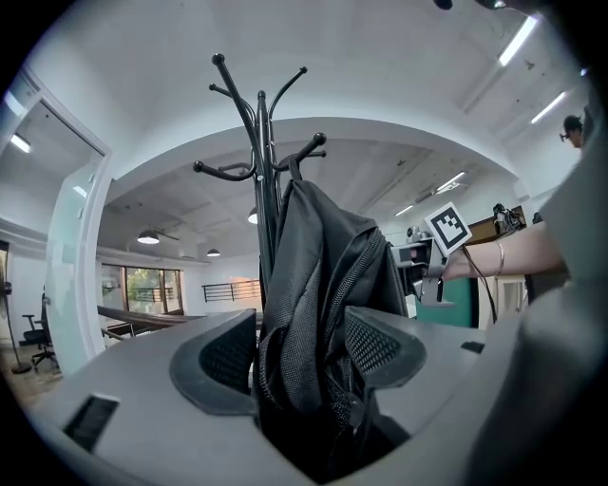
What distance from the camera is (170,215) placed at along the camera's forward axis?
128.25 inches

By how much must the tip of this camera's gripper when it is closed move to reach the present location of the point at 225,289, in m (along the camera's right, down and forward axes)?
(-3.403, 2.139, 5.591)

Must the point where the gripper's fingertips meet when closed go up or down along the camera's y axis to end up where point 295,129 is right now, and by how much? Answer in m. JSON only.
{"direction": "up", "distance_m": 0.844}

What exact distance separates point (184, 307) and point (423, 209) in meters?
10.57

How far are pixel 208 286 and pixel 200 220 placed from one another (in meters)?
3.26

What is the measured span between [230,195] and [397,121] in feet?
11.79

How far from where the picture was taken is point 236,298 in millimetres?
5671

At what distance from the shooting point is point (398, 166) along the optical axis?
3385 millimetres

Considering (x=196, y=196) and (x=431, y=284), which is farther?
(x=196, y=196)

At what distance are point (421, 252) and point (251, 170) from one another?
345 mm

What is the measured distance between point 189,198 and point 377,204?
6.32 metres

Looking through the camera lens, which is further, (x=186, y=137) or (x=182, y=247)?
(x=182, y=247)

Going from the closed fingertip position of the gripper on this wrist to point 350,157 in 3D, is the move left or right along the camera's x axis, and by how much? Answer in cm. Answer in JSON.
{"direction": "right", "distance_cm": 113.5}

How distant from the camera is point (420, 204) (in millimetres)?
4978

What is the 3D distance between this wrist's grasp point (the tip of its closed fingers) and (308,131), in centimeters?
116.7

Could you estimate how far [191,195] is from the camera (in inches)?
112.76

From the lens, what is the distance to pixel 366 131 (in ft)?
3.08

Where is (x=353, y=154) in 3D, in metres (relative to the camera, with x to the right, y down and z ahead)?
(1.214, -2.057, 3.026)

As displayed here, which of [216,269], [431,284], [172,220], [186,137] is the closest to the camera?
[431,284]

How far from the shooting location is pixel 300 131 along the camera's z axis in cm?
89.7

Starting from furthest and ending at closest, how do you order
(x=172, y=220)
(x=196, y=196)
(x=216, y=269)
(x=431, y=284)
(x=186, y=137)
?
(x=216, y=269) → (x=172, y=220) → (x=196, y=196) → (x=186, y=137) → (x=431, y=284)

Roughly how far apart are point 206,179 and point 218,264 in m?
4.27

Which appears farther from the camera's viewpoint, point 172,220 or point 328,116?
point 172,220

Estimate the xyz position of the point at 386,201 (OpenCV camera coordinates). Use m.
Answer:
(3.305, -1.538, 5.151)

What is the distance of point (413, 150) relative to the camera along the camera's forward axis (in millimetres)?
2724

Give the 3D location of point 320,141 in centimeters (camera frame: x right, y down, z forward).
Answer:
(2.9, -16.1, 20.7)

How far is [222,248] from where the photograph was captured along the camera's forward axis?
5.28 meters
